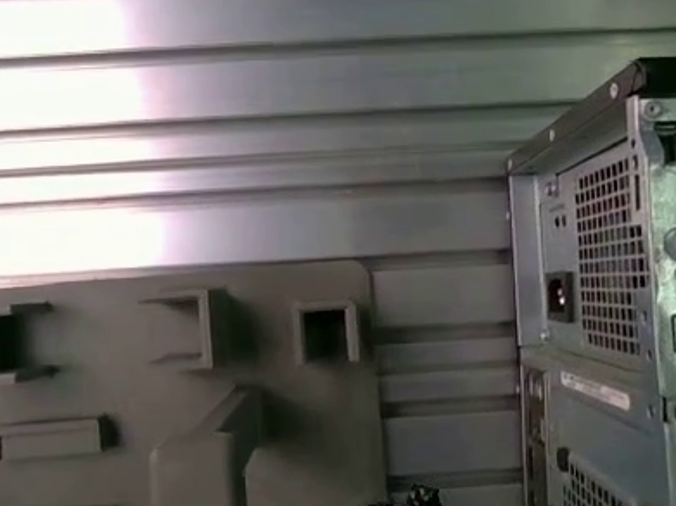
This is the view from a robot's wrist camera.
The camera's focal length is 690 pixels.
Which of the two, point (x=552, y=132) or point (x=341, y=479), is further from the camera?
Answer: Point (x=341, y=479)
Tell me the distance from the viewpoint to point (x=478, y=277). Round it.
Answer: 37 cm
How far are point (x=659, y=275) and point (x=83, y=325) from each other? Round it.
Answer: 28 cm
What depth does the camera see point (x=9, y=306) at? Round it.
Answer: 33 cm
Please tell me the depth of point (x=659, y=275) as seen from the camera. Round it.
Answer: 20 cm
Tell me how far it is between point (x=478, y=277) and point (x=275, y=263). Round it.
Answer: 11 cm
How far is point (x=9, y=306) from point (x=341, y=479)? Round it.
Answer: 19 cm
Point (x=275, y=263): less than 28 cm from camera?
Answer: No
